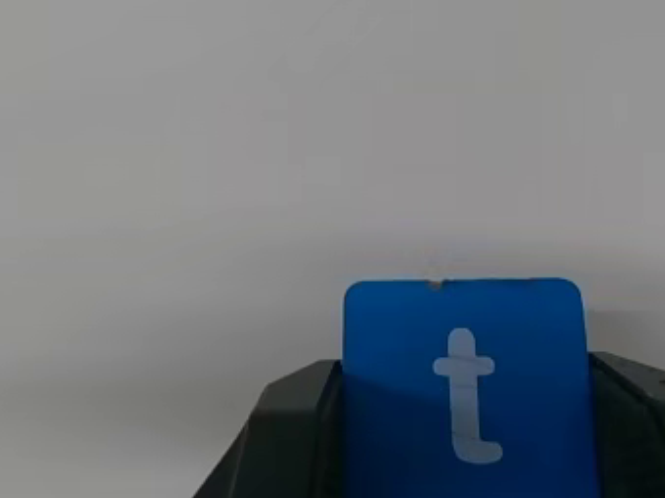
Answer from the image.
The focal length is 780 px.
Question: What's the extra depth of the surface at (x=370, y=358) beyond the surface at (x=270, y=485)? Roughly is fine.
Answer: about 3 cm

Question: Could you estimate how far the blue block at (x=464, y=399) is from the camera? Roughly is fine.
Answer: about 9 cm

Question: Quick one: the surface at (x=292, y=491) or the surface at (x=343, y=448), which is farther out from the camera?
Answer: the surface at (x=343, y=448)

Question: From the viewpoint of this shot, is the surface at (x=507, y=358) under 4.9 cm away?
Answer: no

